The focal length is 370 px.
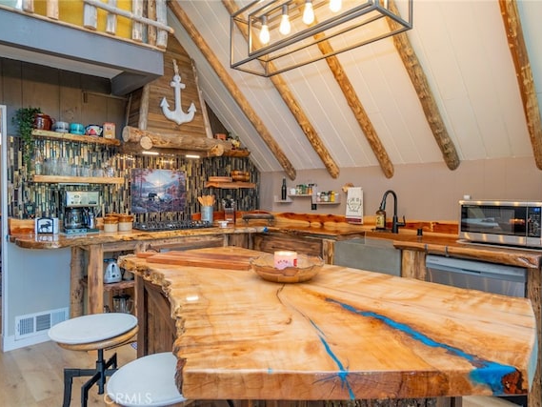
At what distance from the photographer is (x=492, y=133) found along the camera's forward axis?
9.78ft

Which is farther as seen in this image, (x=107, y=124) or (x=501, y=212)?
(x=107, y=124)

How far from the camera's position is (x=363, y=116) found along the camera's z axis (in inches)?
138

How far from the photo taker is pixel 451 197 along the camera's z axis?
11.2ft

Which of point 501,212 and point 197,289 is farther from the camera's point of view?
point 501,212

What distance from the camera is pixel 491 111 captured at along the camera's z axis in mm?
2857

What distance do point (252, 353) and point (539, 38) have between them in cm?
270

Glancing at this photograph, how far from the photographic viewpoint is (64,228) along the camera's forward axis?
371cm

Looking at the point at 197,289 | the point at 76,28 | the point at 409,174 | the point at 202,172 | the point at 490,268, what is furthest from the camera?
the point at 202,172

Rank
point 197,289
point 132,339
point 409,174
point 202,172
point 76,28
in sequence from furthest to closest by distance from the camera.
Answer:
point 202,172 > point 409,174 > point 76,28 > point 132,339 > point 197,289

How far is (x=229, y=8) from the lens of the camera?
3441 mm

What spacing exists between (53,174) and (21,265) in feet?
2.98

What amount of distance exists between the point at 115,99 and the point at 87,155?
0.73 meters

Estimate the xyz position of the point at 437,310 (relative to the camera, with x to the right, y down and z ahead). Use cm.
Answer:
(54, 35, 119)

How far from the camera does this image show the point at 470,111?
296cm

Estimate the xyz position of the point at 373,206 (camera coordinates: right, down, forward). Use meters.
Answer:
(1.13, 0.03, 4.05)

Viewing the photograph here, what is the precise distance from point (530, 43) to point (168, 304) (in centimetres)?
277

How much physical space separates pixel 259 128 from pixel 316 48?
1390 mm

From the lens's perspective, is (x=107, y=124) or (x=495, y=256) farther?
(x=107, y=124)

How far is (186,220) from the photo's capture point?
15.0ft

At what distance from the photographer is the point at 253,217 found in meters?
5.00

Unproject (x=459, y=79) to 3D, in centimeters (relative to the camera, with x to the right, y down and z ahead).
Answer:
(146, -96, 282)

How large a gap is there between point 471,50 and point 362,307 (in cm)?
233
